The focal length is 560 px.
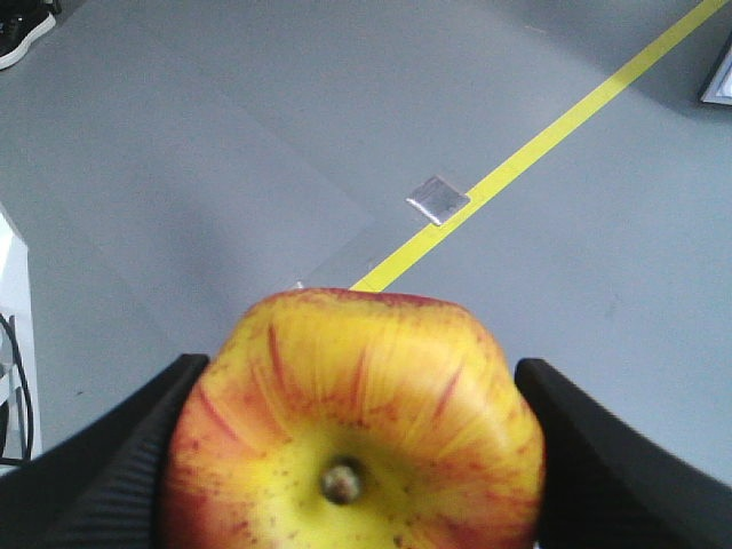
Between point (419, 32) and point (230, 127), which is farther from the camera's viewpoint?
point (419, 32)

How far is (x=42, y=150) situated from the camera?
1557 millimetres

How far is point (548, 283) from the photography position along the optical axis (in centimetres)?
123.3

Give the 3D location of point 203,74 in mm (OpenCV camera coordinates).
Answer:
(-492, -527, 1691)

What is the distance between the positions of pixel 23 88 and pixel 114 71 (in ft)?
0.91

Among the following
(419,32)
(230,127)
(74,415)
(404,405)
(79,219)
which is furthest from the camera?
(419,32)

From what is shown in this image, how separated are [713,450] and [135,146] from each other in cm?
149.5

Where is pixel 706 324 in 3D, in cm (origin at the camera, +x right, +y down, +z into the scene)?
(68.2, 14.7, 115.9)

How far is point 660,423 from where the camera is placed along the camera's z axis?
3.471 feet

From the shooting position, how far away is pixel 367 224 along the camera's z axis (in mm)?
1350

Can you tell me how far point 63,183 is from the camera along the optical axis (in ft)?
4.87

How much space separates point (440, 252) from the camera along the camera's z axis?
4.251 ft

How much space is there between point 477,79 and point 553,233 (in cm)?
55.1

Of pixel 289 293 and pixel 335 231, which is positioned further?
pixel 335 231

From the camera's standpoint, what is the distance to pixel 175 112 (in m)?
1.61

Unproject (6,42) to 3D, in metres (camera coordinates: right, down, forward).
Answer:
(-1.111, -0.641, 1.745)

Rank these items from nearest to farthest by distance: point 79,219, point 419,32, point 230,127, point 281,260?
point 281,260, point 79,219, point 230,127, point 419,32

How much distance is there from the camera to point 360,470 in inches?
3.83

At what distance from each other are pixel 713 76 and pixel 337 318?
159.3 centimetres

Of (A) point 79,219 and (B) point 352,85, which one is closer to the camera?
(A) point 79,219

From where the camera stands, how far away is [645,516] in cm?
7.0

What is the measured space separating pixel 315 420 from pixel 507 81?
5.348 ft

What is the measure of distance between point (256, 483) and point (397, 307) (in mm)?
37
